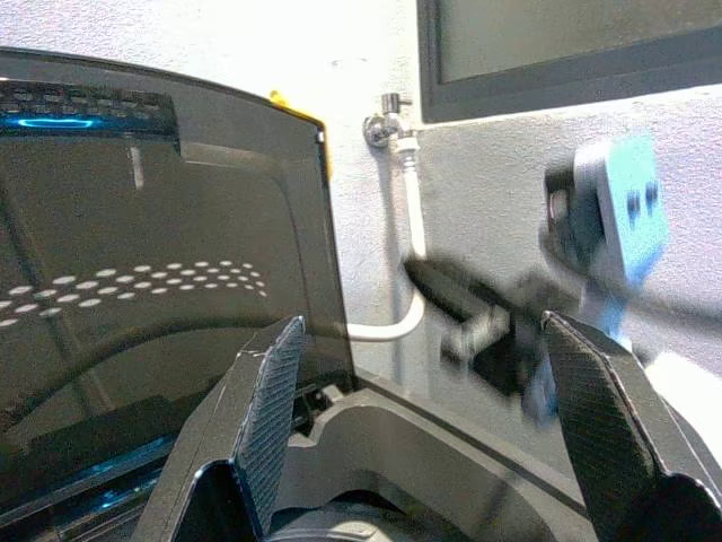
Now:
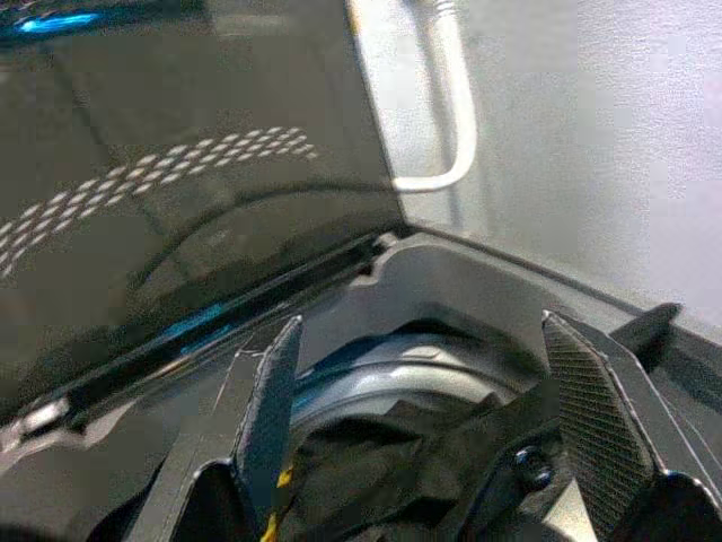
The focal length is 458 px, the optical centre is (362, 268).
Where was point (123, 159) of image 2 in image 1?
[32, 278]
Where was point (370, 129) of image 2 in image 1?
[328, 273]
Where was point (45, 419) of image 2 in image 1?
out of view
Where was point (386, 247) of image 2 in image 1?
[329, 403]
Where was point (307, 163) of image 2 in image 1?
[255, 300]
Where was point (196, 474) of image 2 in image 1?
on the gripper
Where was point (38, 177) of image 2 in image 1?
out of view
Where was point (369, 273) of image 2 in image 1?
[308, 432]
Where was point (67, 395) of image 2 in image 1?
out of view
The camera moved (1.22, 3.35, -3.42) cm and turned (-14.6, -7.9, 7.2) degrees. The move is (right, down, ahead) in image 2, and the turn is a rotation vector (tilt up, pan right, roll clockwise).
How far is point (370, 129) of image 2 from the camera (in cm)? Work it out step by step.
Match in image 1: (328, 273)
Lens distortion: small
Without the rotation = (328, 273) rotated by (14.6, 7.9, -7.2) degrees = (385, 155)
Disparity in y = 155 - 129 = 26 px
Pixels from centre = 155 - 268 = -113 px
Depth = (focal length * move down - pixels from centre * move ahead) / disparity = (458 * 3.35 - (-113) * (-3.42)) / 26 = (1534.3 - 386.46) / 26 = 1147.84 / 26 = 44.1 cm
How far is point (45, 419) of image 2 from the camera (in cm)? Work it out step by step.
Match in image 1: out of view, so can't triangulate
Depth by eye: about 32.8 cm
